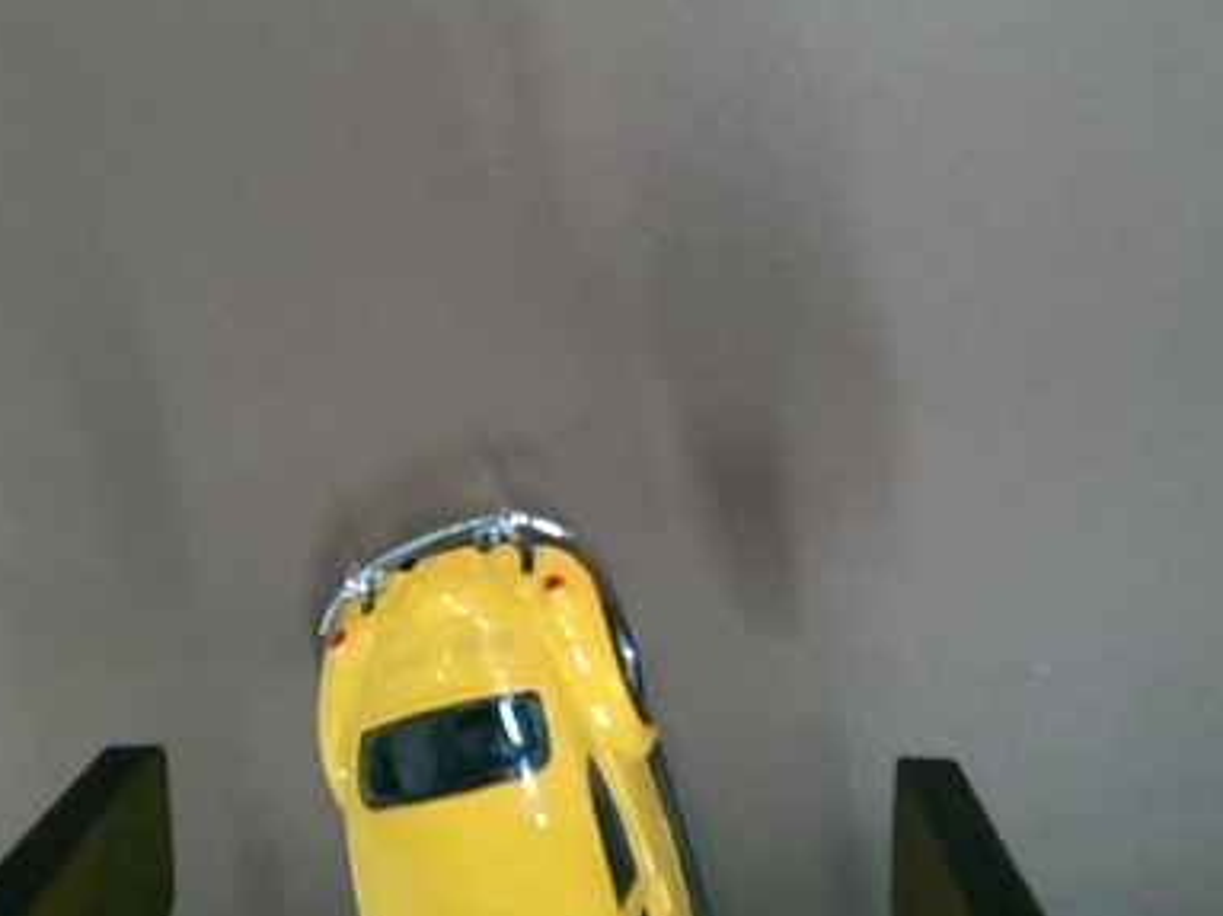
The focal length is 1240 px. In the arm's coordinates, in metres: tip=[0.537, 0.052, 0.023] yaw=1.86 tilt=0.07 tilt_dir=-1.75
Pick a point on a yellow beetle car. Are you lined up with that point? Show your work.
Yellow beetle car: at (506, 844)
Spot straight below the gripper: (542, 783)
Gap right in the image ≈ -0.004 m
Gap up in the image ≈ -0.008 m
Image right, in the arm's axes = (cos(yaw), sin(yaw)) = (cos(1.86), sin(1.86)) = (-0.285, 0.958)
Image up, in the arm's axes = (-sin(yaw), cos(yaw)) = (-0.958, -0.285)
Move = gap right × image right + gap up × image up = -0.004 × (-0.285, 0.958) + (-0.008) × (-0.958, -0.285) = (0.009, -0.002) m
New position = tip + move = (0.537, 0.052) + (0.009, -0.002) = (0.546, 0.050) m
Length of the move = √(0.009² + (-0.002)²) = 0.009 m
Lined up (within 0.02 m)? 0.009 < 0.02, so yes
